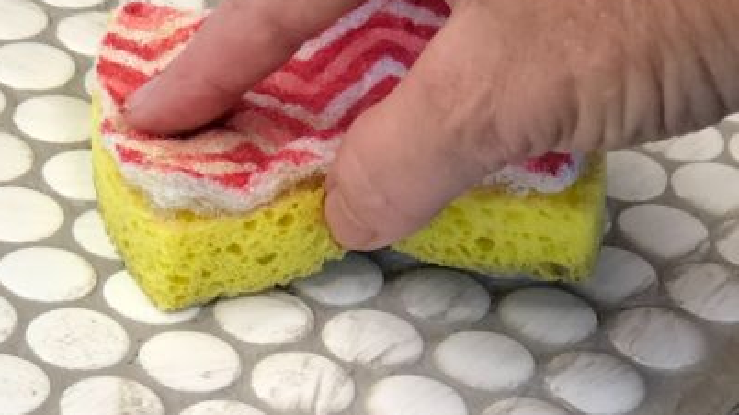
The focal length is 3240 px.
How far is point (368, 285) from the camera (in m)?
0.67
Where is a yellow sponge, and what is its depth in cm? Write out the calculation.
Position in the image: (306, 237)
Edge pixels: (114, 237), (600, 230)
Apparent span = √((600 − 114)² + (237 − 230)²) = 486 px
Physical span ≈ 9.9 cm
Distance = focal length × physical span / apparent span = 3240 × 9.9 / 486 = 66.0 cm
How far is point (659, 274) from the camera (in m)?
0.68
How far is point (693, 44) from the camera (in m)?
0.62
